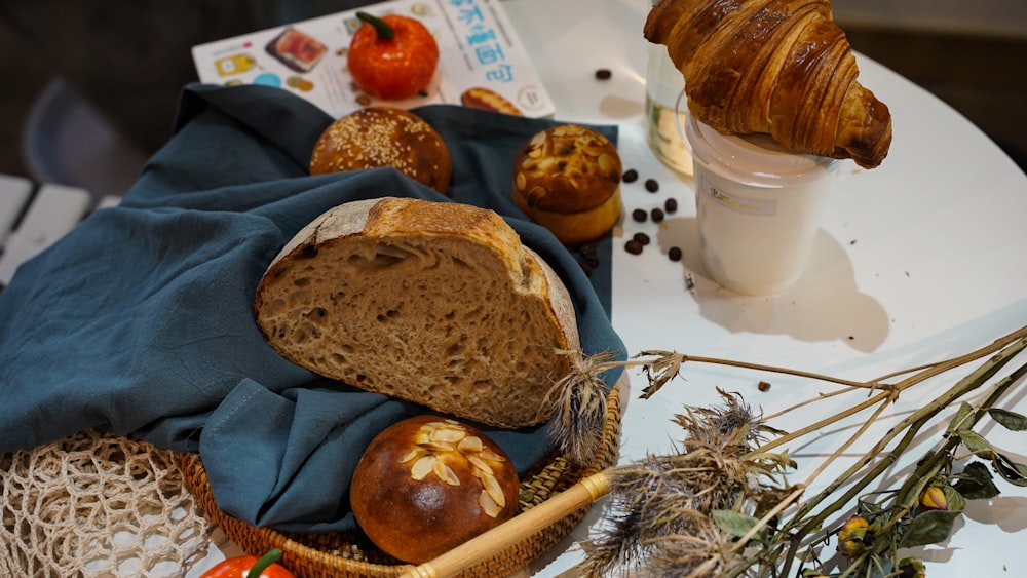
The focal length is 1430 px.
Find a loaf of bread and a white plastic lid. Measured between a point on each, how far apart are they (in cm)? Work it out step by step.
Loaf of bread: pixel (421, 309), depth ≈ 88.6 cm
White plastic lid: pixel (752, 157), depth ≈ 90.4 cm
Difference in the image plane ≈ 22.9 cm
Depth difference = 90.4 - 88.6 = 1.8 cm
Straight-line distance = sqrt(difference in the image plane^2 + depth difference^2) = sqrt(22.9^2 + 1.8^2) = 23.0 cm
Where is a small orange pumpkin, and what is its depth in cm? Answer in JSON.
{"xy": [392, 56], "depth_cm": 112.2}
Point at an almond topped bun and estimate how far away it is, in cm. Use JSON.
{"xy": [431, 488], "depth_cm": 82.9}
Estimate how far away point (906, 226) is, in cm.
104.4
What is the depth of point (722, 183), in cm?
92.8
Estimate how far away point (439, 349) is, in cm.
89.8
